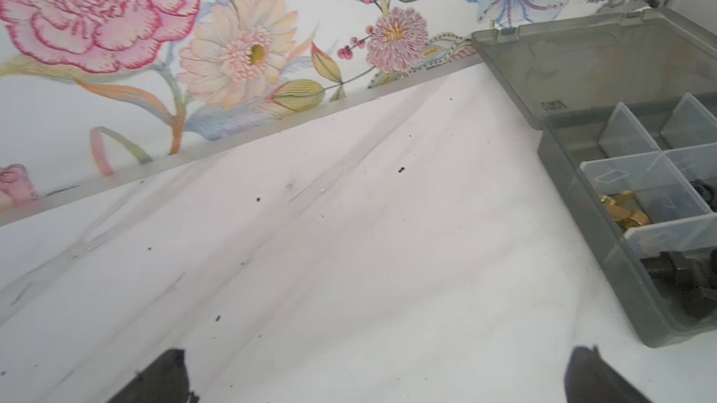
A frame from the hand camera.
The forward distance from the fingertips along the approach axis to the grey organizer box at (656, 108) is 30.4 centimeters.
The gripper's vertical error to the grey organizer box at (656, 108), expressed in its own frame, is 5.0 centimeters down.
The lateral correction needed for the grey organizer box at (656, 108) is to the right.
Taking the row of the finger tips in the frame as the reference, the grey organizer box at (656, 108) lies above it.
